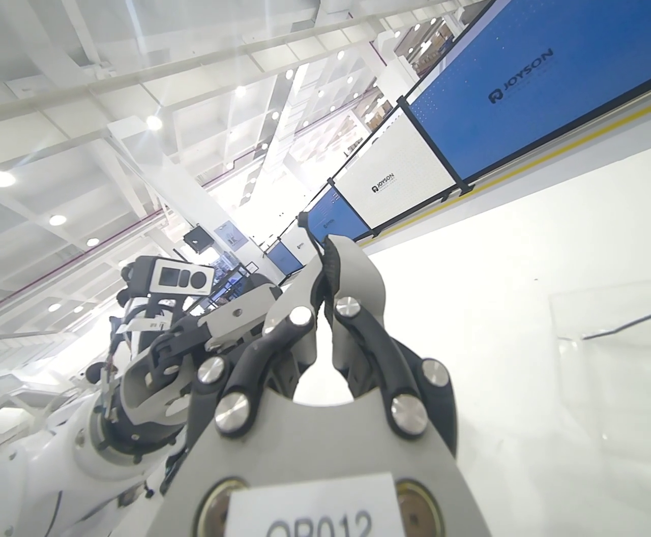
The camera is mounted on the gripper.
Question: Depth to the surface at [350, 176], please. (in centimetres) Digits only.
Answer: 285.7

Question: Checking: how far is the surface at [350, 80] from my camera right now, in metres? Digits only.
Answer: 7.328

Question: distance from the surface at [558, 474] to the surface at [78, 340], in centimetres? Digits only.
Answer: 949.1

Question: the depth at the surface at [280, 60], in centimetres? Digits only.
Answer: 570.9

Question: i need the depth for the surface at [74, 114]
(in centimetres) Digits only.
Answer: 390.6

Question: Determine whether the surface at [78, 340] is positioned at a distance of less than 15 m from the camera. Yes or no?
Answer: Yes.

